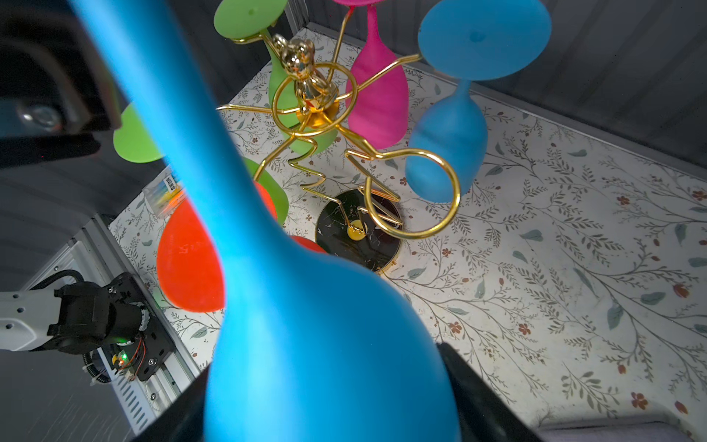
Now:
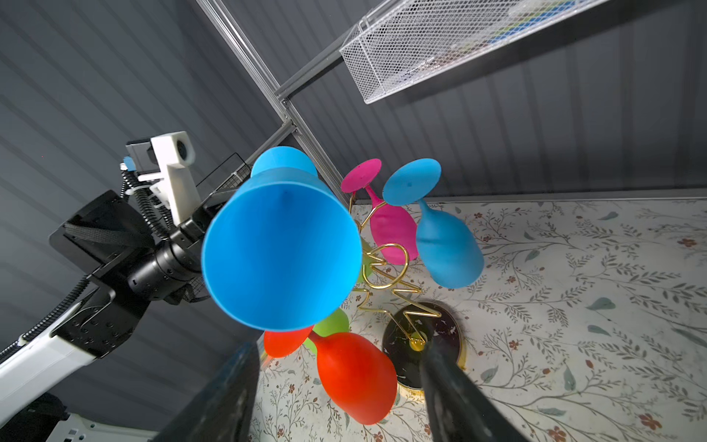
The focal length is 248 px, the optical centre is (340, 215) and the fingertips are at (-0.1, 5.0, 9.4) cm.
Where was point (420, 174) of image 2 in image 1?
[514, 23]
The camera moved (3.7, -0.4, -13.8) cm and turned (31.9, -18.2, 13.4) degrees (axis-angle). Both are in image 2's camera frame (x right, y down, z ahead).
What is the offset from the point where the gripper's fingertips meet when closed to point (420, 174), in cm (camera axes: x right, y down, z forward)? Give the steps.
Same point in image 1: (514, 23)
Lens distortion: small
Corrected for the turn = (514, 23) rotated by (-31.9, 18.2, -13.4) degrees = (550, 129)
Shift in x = 550 − 420 = 130 px
Pixels from centre = 550 − 340 = 210 px
Depth = (focal length × move right − pixels from centre × move ahead) / shift = (248 × 3.7 − 210 × (-13.8)) / 130 = (917.6 − (-2898)) / 130 = 3815.6 / 130 = 29.4 cm
Right of the camera ≈ 9.5 cm
Down from the camera ≈ -4.5 cm
Offset = (right, down, depth) − fingertips = (9.5, -4.5, 29.4) − (-0.1, 5.0, 9.4) = (9.6, -9.5, 20.0) cm
Between the fingers? no
